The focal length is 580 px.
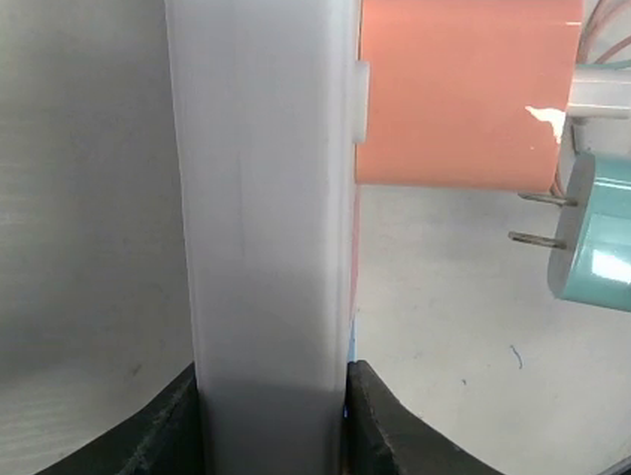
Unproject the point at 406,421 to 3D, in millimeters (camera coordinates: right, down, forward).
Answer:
(16, 32, 100)

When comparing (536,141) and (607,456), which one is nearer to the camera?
(536,141)

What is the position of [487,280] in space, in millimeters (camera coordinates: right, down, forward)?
(80, 20, 270)

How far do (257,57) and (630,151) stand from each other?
29.4 centimetres

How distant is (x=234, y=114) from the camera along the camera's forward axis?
0.307 ft

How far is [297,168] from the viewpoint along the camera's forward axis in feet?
0.317

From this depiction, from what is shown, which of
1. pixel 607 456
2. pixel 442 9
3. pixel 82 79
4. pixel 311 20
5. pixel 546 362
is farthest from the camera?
pixel 607 456

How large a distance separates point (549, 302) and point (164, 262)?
0.229 m

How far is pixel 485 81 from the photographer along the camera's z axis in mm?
119

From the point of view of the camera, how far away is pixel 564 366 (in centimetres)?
35.2

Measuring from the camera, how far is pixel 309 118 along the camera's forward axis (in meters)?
0.094

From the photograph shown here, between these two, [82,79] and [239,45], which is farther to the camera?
[82,79]

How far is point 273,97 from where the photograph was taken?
0.093m

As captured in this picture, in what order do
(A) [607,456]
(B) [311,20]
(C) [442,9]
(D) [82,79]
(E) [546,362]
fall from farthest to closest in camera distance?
(A) [607,456] → (E) [546,362] → (D) [82,79] → (C) [442,9] → (B) [311,20]

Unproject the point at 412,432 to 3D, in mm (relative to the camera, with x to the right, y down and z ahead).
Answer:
(16, 32, 95)

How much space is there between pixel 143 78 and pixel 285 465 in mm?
99

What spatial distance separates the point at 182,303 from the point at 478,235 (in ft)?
0.459

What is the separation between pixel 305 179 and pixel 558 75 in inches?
2.32

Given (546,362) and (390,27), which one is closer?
(390,27)

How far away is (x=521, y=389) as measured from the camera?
0.325m

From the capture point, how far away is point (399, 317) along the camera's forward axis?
23.8 centimetres

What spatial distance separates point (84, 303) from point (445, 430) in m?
0.200

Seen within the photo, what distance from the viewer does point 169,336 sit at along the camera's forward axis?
17.2 centimetres
